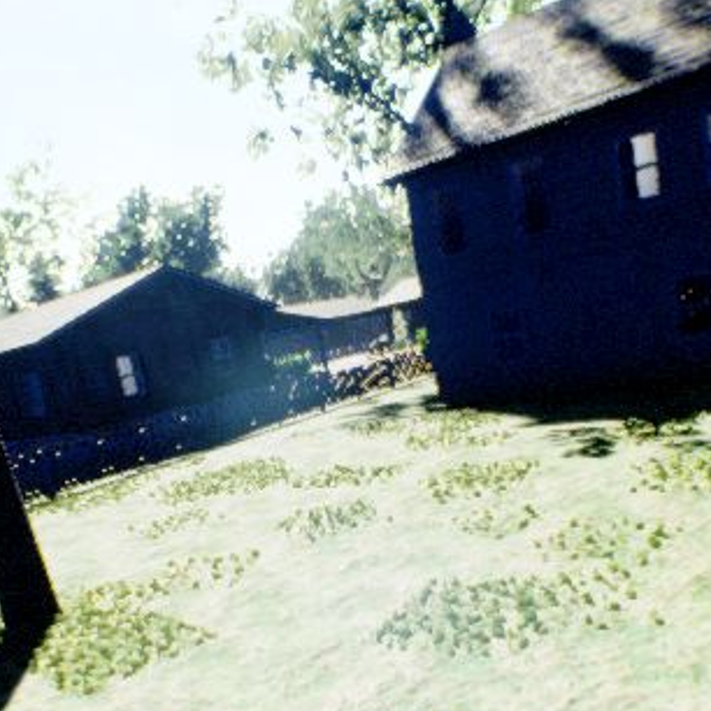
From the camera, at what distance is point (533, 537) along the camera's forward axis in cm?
885

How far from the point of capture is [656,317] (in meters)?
19.7

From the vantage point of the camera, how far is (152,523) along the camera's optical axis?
13.6 m

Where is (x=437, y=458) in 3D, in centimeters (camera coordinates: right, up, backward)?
(164, -216, -1493)

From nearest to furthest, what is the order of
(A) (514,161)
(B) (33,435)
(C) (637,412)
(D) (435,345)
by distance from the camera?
(C) (637,412) < (A) (514,161) < (D) (435,345) < (B) (33,435)

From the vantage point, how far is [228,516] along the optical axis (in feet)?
43.0

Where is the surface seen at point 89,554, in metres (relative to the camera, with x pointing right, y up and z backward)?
(-4.58, -3.43, -12.19)

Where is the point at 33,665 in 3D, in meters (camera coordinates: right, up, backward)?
(-3.45, -3.32, -7.37)

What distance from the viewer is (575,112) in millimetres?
20090

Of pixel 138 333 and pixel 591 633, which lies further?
pixel 138 333

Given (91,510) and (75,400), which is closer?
(91,510)

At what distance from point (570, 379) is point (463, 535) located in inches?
498

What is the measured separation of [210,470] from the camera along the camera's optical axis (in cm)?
1909

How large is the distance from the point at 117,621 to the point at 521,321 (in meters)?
15.8

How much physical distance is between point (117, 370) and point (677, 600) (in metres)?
24.8

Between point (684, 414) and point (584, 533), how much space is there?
22.6 feet

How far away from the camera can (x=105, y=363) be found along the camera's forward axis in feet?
91.2

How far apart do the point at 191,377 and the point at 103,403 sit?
4.51 metres

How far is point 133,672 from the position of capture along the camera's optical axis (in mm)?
6813

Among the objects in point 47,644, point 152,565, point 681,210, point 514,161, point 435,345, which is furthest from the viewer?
point 435,345

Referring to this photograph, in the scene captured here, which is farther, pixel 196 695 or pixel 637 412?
pixel 637 412

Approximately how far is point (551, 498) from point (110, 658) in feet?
20.8

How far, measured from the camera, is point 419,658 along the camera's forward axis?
20.0 ft
